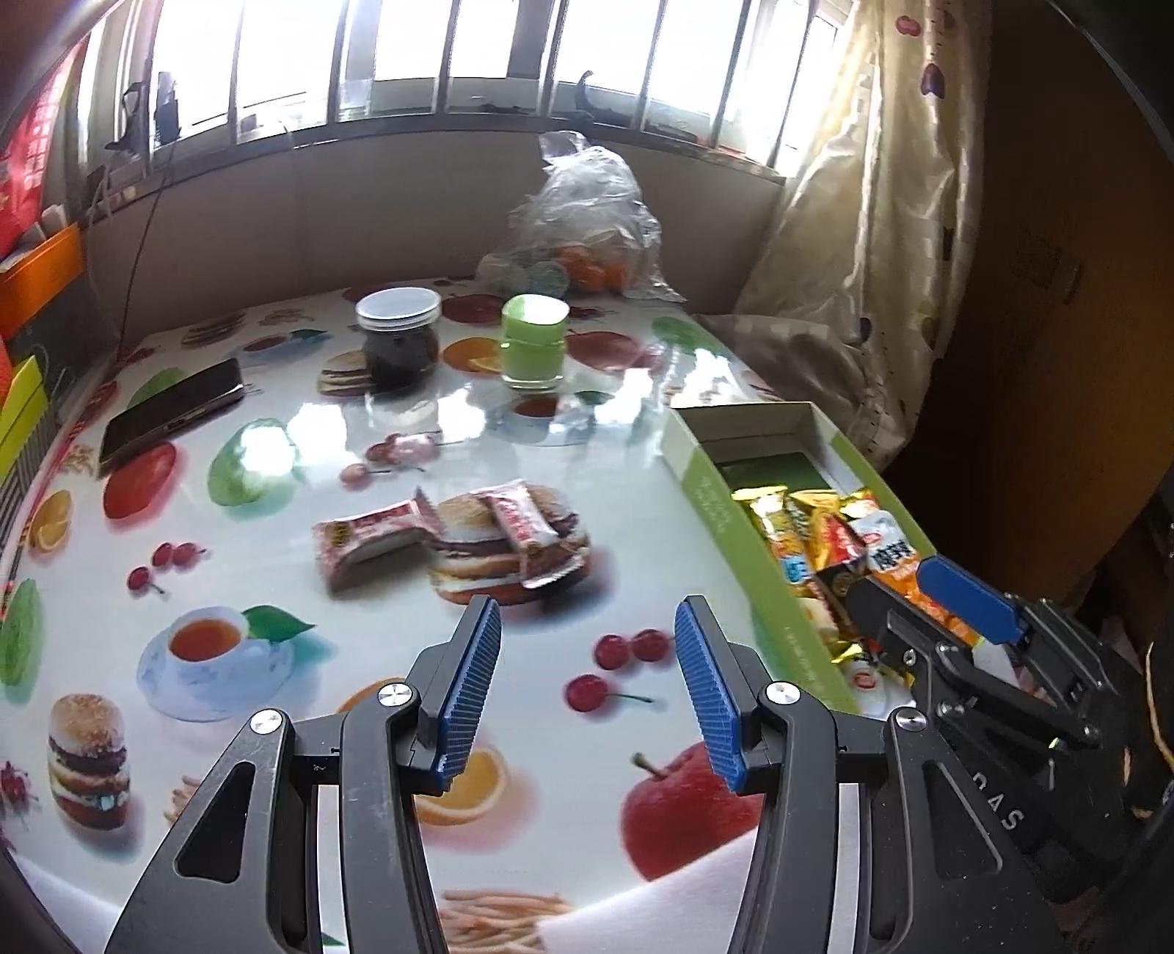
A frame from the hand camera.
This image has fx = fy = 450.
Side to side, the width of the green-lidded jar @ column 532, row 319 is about 5.0 centimetres.
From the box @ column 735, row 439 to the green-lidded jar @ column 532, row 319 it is 18.3 centimetres.
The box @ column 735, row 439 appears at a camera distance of 34.5 centimetres.
